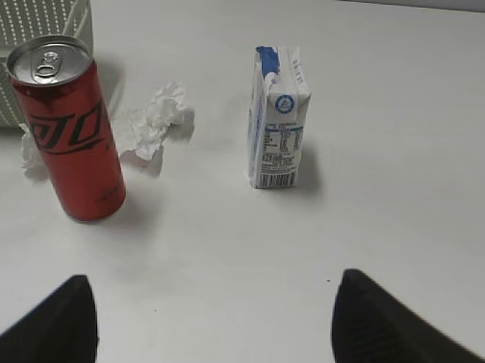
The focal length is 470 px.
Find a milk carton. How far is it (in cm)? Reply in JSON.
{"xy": [281, 91], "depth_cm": 34.4}
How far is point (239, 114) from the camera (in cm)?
48.4
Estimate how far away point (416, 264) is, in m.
0.373
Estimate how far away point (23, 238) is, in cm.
38.4
